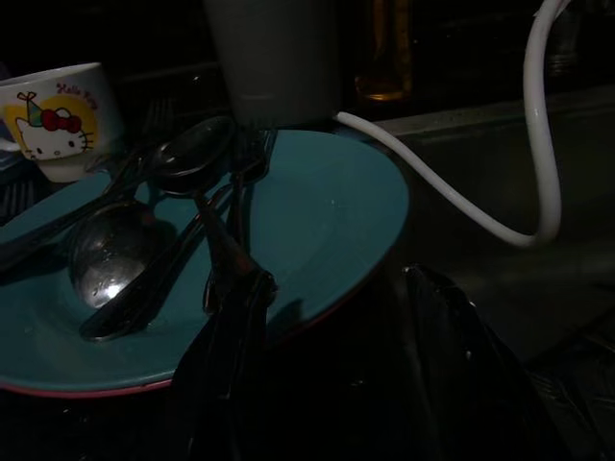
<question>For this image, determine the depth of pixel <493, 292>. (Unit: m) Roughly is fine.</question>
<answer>Around 0.46 m.</answer>
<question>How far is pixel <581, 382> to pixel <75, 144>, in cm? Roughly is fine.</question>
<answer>Around 50 cm.</answer>
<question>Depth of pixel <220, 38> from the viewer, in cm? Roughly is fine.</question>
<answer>Around 34 cm.</answer>
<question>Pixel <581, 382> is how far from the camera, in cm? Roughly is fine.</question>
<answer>Around 37 cm.</answer>
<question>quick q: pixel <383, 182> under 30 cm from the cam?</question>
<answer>Yes.</answer>
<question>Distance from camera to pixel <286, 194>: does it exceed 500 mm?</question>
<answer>No.</answer>
